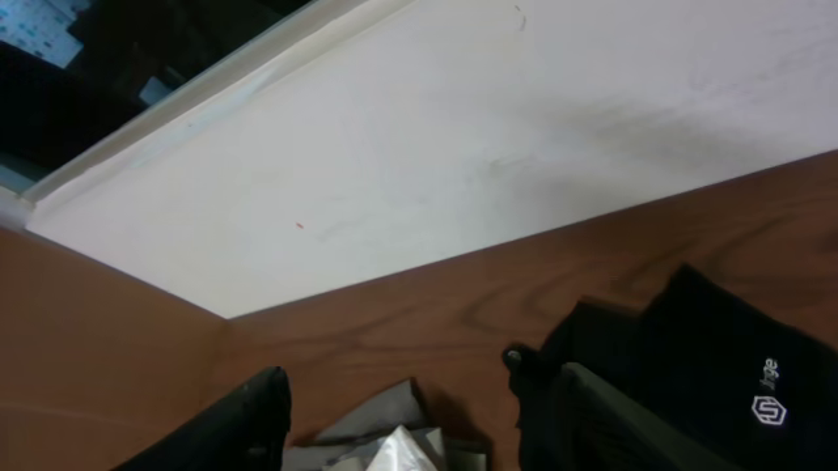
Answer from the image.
To be level with the black garment at (x=716, y=366), the gripper must still advance 9.4 inches.
Horizontally, the black garment at (x=716, y=366) is offset from the gripper to the right.
